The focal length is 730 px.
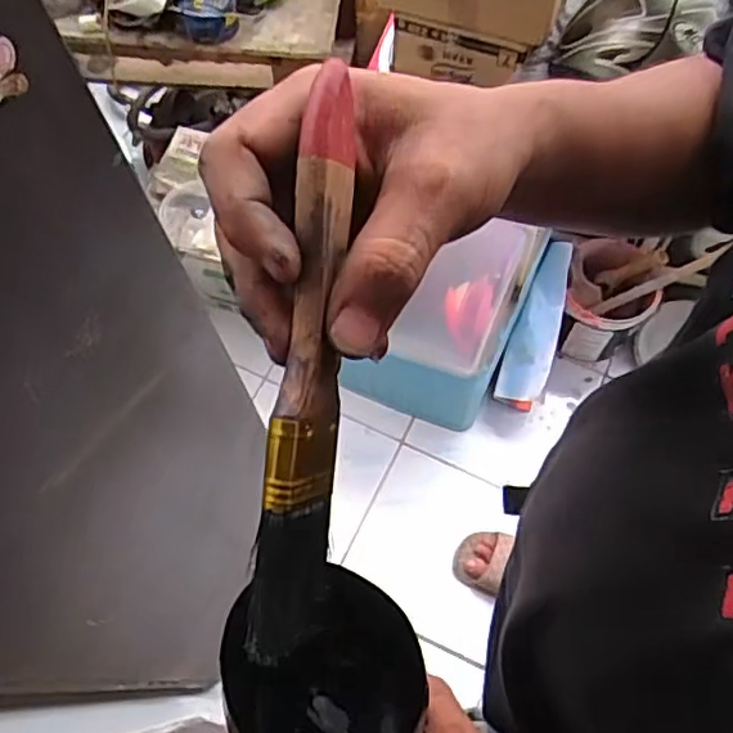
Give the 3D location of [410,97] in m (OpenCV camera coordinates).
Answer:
(0.014, -0.084, 0.226)

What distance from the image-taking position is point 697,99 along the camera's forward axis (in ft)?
1.144

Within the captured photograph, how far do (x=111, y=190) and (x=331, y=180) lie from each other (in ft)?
0.866

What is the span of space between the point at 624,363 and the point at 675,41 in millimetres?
599

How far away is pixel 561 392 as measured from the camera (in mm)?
1472

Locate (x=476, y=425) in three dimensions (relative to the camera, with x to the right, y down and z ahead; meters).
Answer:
(0.206, 0.110, 1.369)

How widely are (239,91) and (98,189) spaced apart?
113.4cm

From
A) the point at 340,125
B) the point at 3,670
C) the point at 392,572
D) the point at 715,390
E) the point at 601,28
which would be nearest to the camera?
the point at 340,125

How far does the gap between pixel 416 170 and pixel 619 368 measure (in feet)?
4.345

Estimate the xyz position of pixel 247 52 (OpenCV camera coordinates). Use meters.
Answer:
(-0.208, -0.549, 1.274)

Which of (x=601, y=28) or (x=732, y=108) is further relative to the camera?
(x=601, y=28)

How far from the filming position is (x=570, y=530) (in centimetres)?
37.9

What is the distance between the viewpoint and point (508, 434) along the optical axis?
1.390 m

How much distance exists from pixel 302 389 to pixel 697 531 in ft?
0.584

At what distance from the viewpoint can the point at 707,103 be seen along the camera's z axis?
1.151 ft

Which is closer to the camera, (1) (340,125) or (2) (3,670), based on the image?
(1) (340,125)

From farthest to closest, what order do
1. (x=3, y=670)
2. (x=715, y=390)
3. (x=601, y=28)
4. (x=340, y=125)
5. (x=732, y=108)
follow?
(x=601, y=28), (x=3, y=670), (x=732, y=108), (x=715, y=390), (x=340, y=125)

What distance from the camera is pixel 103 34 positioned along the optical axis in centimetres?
126.1

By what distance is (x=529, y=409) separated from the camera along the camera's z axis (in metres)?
1.385

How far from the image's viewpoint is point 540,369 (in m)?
1.317

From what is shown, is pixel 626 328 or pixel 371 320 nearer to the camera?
pixel 371 320

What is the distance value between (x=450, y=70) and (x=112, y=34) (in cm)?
58.6

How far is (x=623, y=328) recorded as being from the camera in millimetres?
1330
